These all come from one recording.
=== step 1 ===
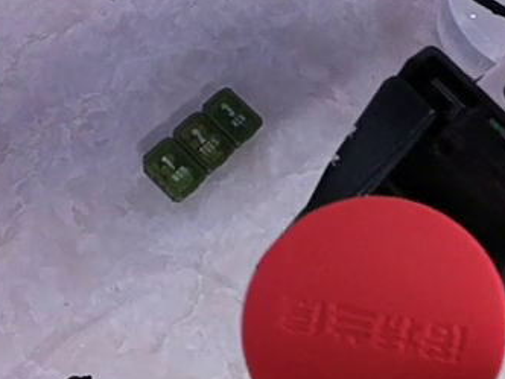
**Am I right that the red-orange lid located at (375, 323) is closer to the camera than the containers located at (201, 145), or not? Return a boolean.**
true

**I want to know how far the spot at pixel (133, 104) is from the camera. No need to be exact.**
Approximately 16 inches.

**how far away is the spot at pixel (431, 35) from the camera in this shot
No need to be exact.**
The depth is 19 inches.

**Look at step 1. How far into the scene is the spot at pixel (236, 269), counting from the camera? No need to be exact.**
It's about 15 inches away.

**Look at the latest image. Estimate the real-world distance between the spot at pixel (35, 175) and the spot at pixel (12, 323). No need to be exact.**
About 4 inches apart.

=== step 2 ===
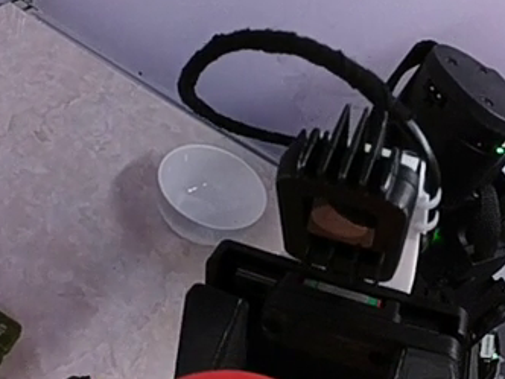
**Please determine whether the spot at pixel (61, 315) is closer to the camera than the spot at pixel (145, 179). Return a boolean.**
true

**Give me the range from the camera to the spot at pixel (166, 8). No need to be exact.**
About 29 inches from the camera.

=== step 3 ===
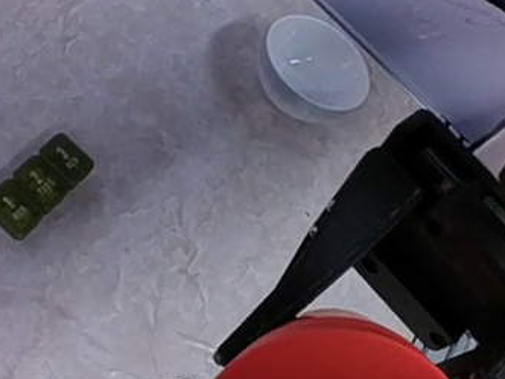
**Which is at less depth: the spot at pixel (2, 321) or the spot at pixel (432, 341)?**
The spot at pixel (432, 341) is nearer.

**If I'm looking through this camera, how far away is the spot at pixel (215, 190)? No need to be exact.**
Somewhere near 19 inches.

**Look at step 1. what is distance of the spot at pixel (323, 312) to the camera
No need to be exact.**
The camera is 4 inches from the spot at pixel (323, 312).

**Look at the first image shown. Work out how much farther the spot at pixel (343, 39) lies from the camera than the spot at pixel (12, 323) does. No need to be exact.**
The spot at pixel (343, 39) sits 5 inches further back.

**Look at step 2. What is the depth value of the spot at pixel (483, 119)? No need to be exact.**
The camera is 8 inches from the spot at pixel (483, 119).

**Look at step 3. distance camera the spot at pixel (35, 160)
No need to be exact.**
It's 16 inches away.

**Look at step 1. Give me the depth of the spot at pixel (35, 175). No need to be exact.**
It's about 15 inches away.

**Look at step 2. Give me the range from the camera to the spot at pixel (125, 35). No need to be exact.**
The spot at pixel (125, 35) sits about 31 inches away.

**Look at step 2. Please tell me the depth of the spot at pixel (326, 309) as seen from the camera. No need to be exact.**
Estimated at 7 inches.

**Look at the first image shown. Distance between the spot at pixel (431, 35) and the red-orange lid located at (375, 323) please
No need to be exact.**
They're about 18 inches apart.

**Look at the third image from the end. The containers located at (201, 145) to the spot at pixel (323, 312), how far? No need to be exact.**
Close to 11 inches.

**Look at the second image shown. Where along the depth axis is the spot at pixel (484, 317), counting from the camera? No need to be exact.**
20 inches, roughly.

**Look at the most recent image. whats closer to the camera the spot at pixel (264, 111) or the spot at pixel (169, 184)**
The spot at pixel (169, 184), by the look of it.

